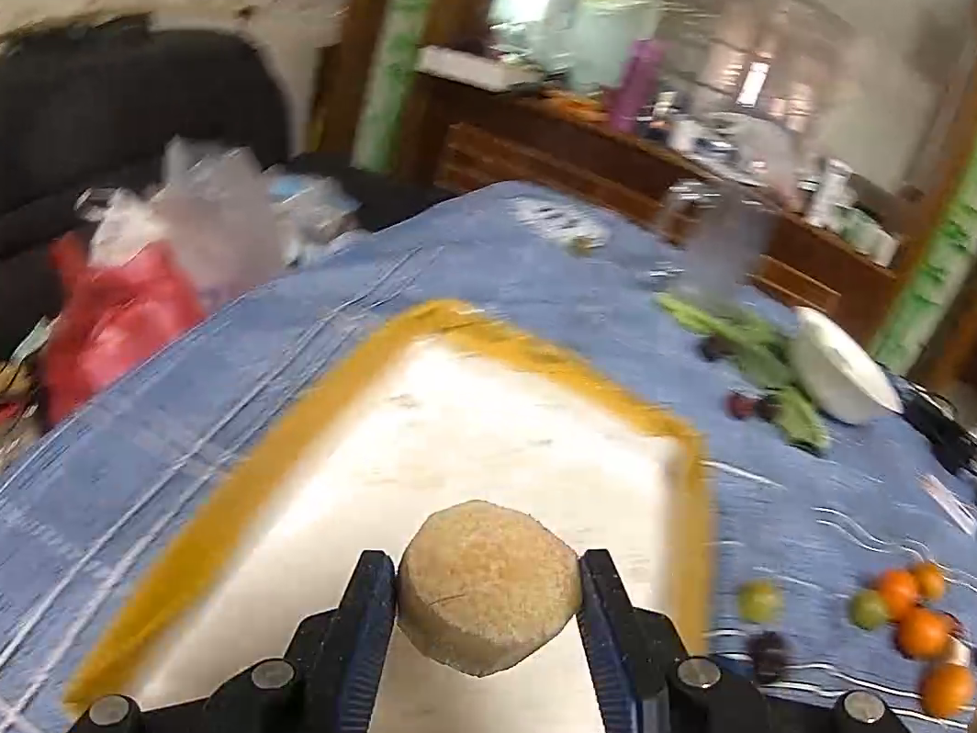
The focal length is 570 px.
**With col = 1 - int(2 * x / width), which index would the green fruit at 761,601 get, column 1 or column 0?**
column 0

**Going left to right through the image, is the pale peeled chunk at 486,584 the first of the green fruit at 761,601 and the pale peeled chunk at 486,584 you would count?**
yes

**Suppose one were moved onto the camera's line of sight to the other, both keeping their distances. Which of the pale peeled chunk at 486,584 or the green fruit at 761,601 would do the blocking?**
the pale peeled chunk

